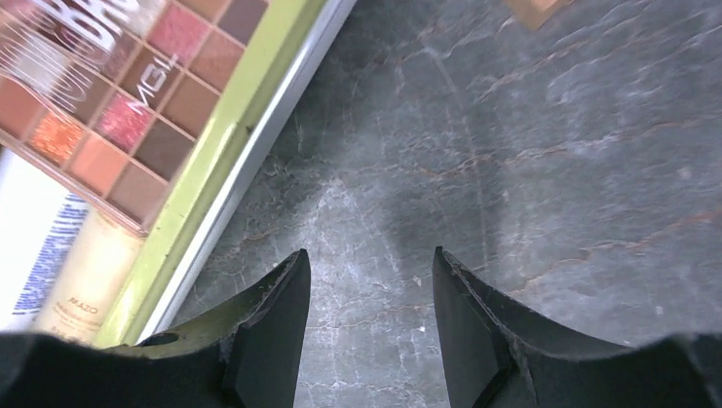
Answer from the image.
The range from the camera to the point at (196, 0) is 16 centimeters.
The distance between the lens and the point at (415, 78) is 19 centimeters.
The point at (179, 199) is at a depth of 15 centimeters.
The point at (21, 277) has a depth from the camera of 19 centimeters.
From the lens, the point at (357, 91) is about 20 centimeters away.
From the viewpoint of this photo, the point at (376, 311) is 21 centimeters away.
